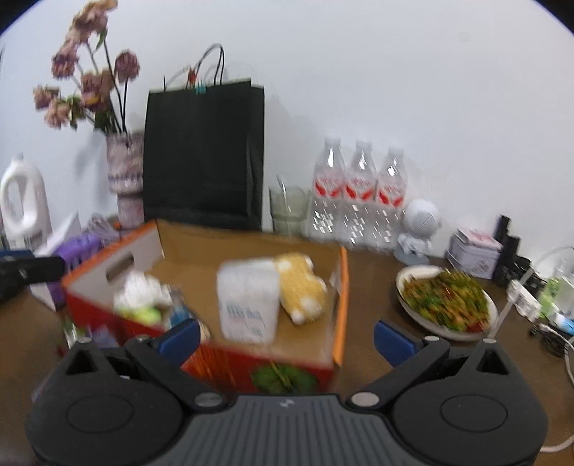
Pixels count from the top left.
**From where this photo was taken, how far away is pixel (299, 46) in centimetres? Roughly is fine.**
43

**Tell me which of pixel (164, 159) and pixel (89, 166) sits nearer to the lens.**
pixel (164, 159)

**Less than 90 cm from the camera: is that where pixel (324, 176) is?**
yes

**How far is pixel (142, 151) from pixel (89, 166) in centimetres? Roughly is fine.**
36

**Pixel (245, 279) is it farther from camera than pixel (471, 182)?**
no

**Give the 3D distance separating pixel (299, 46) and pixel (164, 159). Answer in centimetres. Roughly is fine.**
38

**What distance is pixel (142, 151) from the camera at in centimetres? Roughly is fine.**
52

